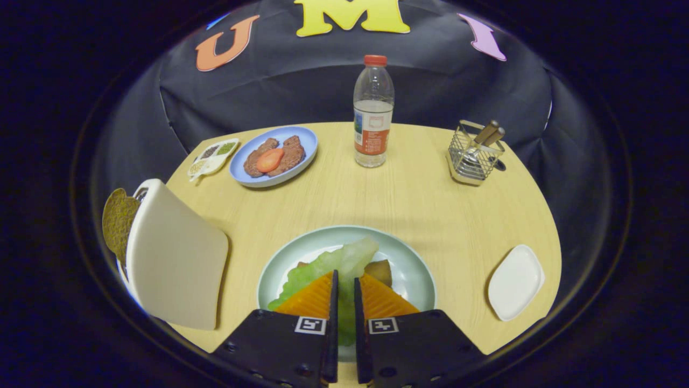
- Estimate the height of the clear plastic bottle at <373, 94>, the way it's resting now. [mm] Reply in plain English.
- It stands 203 millimetres high.
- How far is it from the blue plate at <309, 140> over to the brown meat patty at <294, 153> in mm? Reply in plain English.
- 56 millimetres or so.
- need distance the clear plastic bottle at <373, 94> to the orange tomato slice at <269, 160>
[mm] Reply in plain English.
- Estimated: 238 millimetres.
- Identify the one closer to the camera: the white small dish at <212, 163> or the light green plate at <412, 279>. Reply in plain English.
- Going with the light green plate.
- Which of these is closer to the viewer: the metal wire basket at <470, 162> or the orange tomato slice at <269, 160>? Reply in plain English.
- It's the metal wire basket.
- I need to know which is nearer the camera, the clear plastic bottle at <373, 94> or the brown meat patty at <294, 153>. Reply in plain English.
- I'd say the clear plastic bottle.
